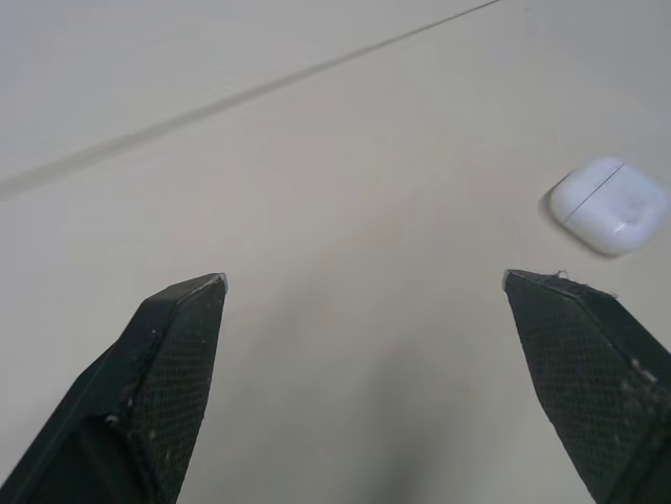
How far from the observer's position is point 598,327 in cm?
6.7

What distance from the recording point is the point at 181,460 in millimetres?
71

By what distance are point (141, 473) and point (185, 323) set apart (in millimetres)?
24

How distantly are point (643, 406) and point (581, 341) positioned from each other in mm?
14

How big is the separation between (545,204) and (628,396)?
0.176 metres

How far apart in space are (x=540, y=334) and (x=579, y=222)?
0.140 m

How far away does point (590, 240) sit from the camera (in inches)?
7.85

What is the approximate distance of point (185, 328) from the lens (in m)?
0.074

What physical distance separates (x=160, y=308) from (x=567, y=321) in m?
0.073

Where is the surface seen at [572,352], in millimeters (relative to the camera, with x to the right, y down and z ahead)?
(42, 18, 73)

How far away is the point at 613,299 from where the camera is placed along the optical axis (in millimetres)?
72

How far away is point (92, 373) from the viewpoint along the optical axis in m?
0.062

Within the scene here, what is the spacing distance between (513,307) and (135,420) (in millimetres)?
82

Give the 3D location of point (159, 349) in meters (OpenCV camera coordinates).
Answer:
(-0.028, 0.015, 0.065)

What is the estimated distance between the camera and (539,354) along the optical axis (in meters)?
0.086

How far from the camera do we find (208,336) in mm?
86

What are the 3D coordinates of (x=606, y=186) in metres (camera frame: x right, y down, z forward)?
(0.127, -0.031, 0.193)

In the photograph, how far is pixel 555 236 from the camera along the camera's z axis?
0.674ft

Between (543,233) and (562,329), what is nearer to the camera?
(562,329)
